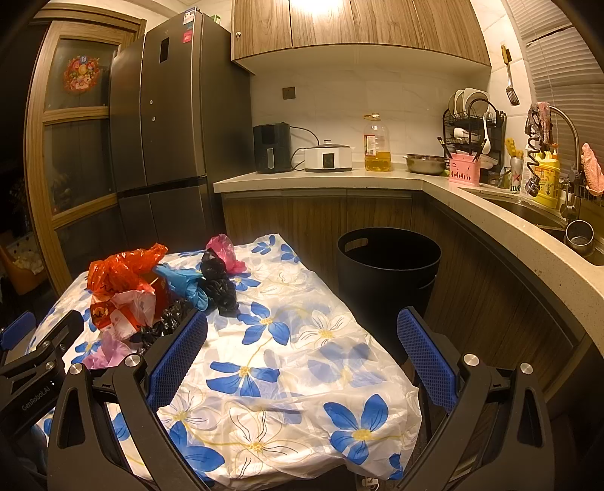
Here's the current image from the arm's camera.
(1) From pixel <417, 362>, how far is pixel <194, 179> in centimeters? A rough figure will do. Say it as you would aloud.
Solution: one hundred nine centimetres
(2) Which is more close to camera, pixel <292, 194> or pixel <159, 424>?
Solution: pixel <159, 424>
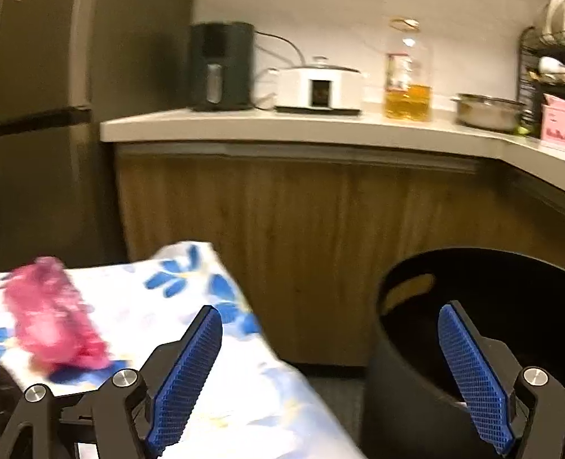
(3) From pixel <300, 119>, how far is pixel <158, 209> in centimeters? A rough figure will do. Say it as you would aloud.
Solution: forty-three centimetres
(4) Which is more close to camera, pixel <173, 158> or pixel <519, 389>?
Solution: pixel <519, 389>
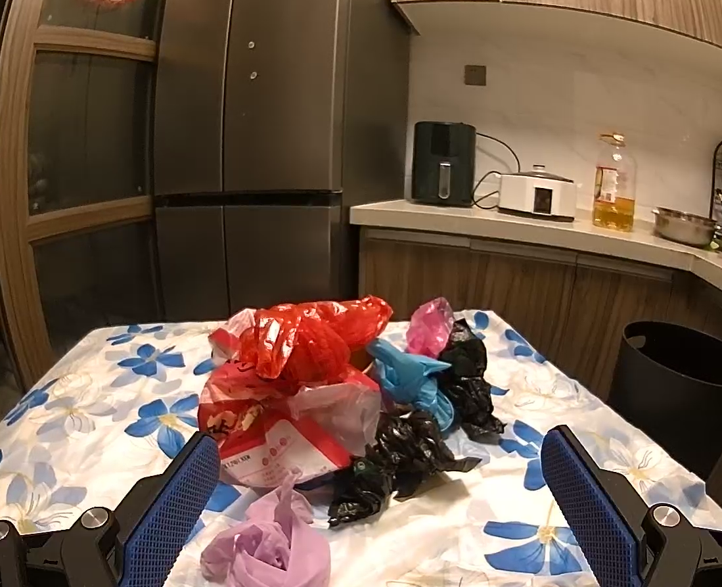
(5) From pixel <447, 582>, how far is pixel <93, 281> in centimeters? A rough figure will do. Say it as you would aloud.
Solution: one hundred thirty-eight centimetres
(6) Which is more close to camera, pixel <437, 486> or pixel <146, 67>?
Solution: pixel <437, 486>
